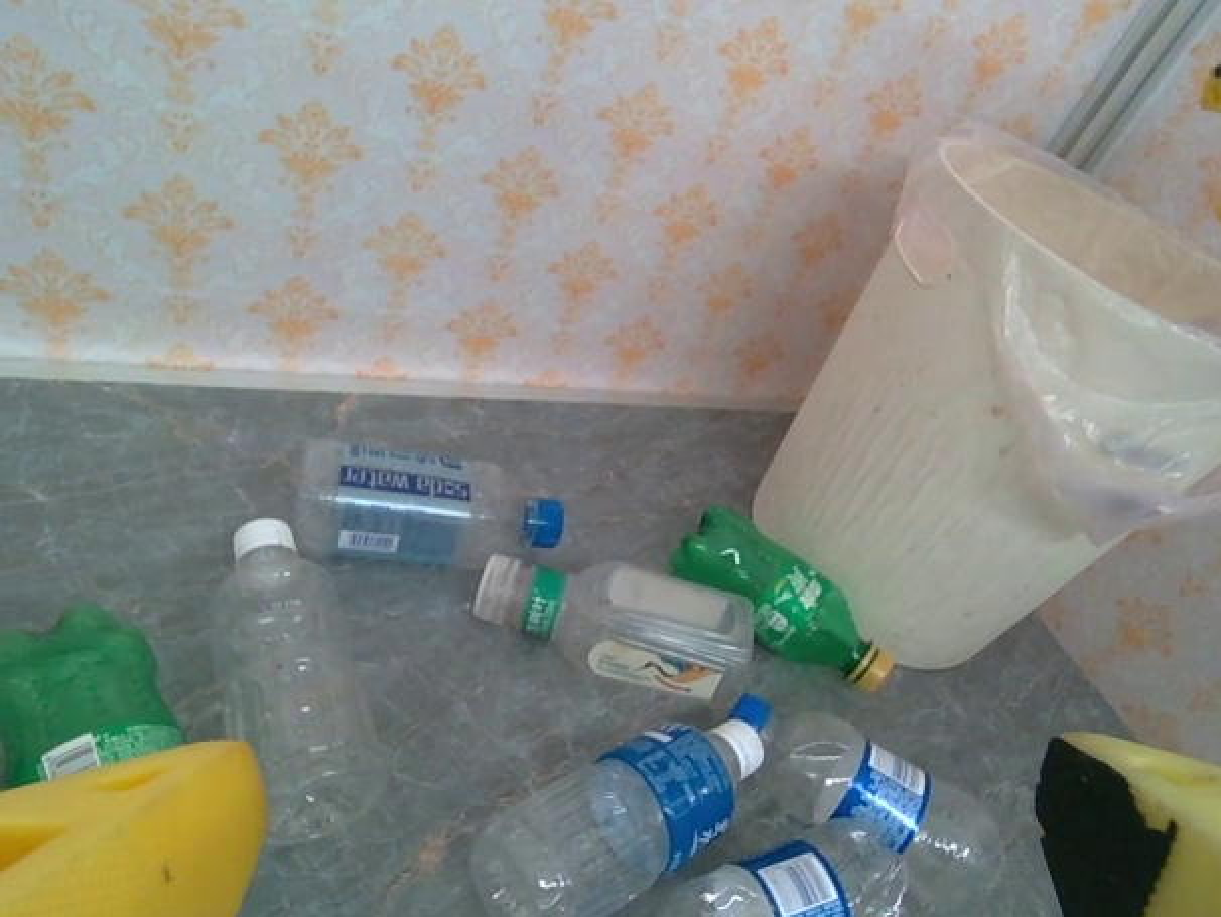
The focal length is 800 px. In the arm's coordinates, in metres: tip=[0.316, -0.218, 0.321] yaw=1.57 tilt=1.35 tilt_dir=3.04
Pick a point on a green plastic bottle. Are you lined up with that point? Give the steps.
Green plastic bottle: pixel (83, 706)
Where the gripper would land, going straight down: below the image
Gap right in the image: about -0.138 m
Gap up in the image: about 0.132 m
Image right, in the arm's axes = (cos(yaw), sin(yaw)) = (cos(1.57), sin(1.57)) = (0.001, 1.000)
Image up, in the arm's axes = (-sin(yaw), cos(yaw)) = (-1.000, 0.001)
Move = gap right * image right + gap up * image up = -0.138 * (0.001, 1.000) + 0.132 * (-1.000, 0.001) = (-0.132, -0.138) m
New position = tip + move = (0.316, -0.218) + (-0.132, -0.138) = (0.184, -0.356) m
Length of the move = sqrt((-0.132)^2 + (-0.138)^2) = 0.191 m
Lined up (within 0.02 m)? 0.191 >= 0.02, so no
